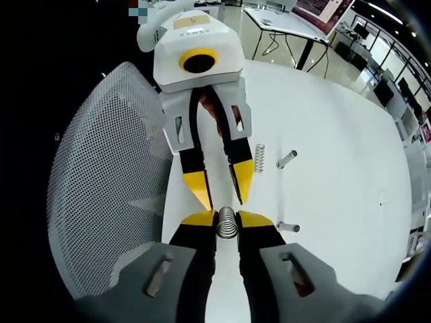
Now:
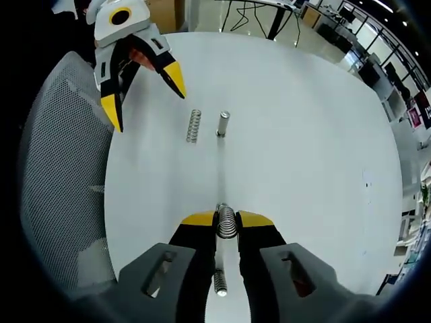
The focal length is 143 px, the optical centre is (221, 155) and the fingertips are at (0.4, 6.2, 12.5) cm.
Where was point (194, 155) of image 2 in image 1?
[261, 184]
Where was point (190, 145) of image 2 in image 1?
[258, 175]
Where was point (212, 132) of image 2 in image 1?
[274, 164]
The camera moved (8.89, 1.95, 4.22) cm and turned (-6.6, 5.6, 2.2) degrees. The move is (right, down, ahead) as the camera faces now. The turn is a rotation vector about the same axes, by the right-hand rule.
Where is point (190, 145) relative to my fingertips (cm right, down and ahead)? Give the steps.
Match in image 1: (258, 175)
Lens distortion: small
With the camera's turn undone = (258, 175) rotated by (6.6, -5.6, -2.2) degrees = (244, 157)
Disparity in x = 244 − 190 = 54 px
Pixels from centre = 244 − 221 = 23 px
Depth = (focal length × move right − pixels from centre × move ahead) / disparity = (143 × 8.89 − 23 × 4.22) / 54 = (1271.27 − 97.06) / 54 = 1174.21 / 54 = 21.7 cm
Right of the camera = (x − centre x) × depth / focal length = (190 − 221) × 21.7 / 143 = -4.7 cm
Down from the camera = (y − centre y) × depth / focal length = (145 − 155) × 21.7 / 143 = -1.5 cm
From the fingertips = (right, down, depth) − fingertips = (-4.7, -1.5, 21.7) − (0.4, 6.2, 12.5) = (-5.1, -7.7, 9.2) cm
Between the fingers? no
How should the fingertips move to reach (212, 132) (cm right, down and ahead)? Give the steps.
Match in image 1: (274, 164)
Lens distortion: small
With the camera's turn undone = (274, 164) rotated by (6.6, -5.6, -2.2) degrees = (259, 146)
Disparity in x = 259 − 212 = 47 px
Pixels from centre = 259 − 221 = 38 px
Depth = (focal length × move right − pixels from centre × move ahead) / disparity = (143 × 8.89 − 38 × 4.22) / 47 = (1271.27 − 160.36) / 47 = 1110.91 / 47 = 23.6 cm
Right of the camera = (x − centre x) × depth / focal length = (212 − 221) × 23.6 / 143 = -1.5 cm
Down from the camera = (y − centre y) × depth / focal length = (132 − 155) × 23.6 / 143 = -3.8 cm
From the fingertips = (right, down, depth) − fingertips = (-1.5, -3.8, 23.6) − (0.4, 6.2, 12.5) = (-1.9, -10.0, 11.1) cm
Between the fingers? no
